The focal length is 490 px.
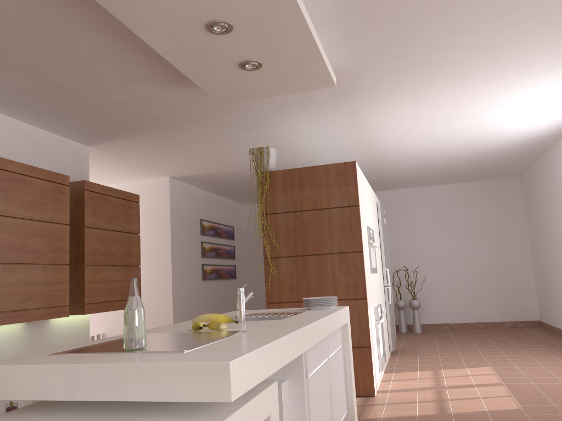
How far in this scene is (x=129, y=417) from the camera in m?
1.35

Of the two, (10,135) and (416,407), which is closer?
(416,407)

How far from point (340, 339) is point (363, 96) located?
2.09 meters

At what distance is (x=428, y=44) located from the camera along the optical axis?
10.7ft

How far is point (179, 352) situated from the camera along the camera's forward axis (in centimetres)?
147

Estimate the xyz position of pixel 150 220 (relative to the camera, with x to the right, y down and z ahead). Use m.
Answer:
(-1.81, 0.14, 6.73)

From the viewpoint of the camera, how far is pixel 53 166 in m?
4.57

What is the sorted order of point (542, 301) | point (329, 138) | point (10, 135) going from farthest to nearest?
point (542, 301)
point (329, 138)
point (10, 135)

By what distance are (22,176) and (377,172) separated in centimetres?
494

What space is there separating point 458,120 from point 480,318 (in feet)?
14.7

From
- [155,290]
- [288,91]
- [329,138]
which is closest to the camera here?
[288,91]

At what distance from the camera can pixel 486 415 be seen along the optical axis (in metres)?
3.32

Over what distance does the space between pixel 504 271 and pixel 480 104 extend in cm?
457

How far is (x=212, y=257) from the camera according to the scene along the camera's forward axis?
25.7 ft

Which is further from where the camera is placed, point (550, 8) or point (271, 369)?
point (550, 8)

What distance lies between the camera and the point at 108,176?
650 cm

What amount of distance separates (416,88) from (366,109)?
56 cm

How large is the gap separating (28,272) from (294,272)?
213cm

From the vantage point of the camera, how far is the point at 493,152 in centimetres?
639

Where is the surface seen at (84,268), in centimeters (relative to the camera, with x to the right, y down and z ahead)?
(-174, 52, 430)

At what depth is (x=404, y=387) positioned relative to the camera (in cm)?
427

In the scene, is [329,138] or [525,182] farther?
[525,182]

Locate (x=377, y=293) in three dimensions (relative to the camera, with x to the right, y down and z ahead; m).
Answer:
(1.01, 0.87, 5.09)
